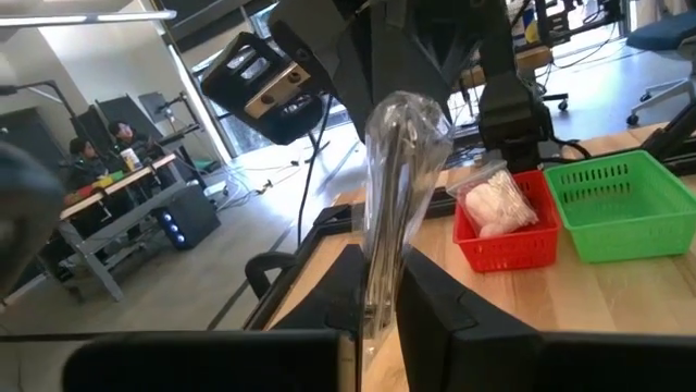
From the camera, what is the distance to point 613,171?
45.1 centimetres

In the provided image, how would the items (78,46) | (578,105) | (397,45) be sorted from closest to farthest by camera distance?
(397,45), (578,105), (78,46)

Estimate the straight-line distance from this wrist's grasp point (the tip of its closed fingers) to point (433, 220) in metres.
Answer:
0.492

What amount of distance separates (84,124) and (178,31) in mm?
2222

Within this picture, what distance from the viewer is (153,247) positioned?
3.922 m

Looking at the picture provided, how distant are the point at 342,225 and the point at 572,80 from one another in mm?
3938

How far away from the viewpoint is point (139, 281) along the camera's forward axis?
3247mm

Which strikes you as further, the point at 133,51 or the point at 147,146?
the point at 133,51

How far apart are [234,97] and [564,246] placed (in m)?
0.408

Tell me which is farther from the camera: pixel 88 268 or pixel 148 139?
pixel 148 139

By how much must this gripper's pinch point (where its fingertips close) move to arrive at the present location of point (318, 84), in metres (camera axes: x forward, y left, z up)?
(0.062, 0.026, 0.075)

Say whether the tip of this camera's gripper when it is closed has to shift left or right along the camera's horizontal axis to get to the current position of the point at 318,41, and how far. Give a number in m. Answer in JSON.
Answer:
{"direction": "left", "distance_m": 0.021}

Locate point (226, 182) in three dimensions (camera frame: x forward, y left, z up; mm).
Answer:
(4797, 1683, 231)

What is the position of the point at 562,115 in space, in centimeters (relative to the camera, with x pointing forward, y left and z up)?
(286.3, -174.2, 68.3)

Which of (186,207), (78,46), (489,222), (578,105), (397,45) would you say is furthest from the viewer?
(78,46)

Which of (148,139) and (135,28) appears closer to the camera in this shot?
(148,139)

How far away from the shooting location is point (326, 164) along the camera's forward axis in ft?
13.914

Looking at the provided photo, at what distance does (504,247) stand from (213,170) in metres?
5.192

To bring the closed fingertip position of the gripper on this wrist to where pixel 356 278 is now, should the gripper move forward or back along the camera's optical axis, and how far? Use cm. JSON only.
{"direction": "back", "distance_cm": 2.9}

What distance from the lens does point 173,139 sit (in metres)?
4.250

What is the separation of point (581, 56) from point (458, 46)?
4.570 metres

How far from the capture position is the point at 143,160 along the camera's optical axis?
3.598m

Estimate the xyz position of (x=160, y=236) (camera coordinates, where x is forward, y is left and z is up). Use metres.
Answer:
(3.891, 2.108, -0.416)

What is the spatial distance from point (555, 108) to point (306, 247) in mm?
3204

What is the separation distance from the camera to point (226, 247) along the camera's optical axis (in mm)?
3222

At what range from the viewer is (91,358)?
34 mm

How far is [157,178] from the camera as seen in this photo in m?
3.585
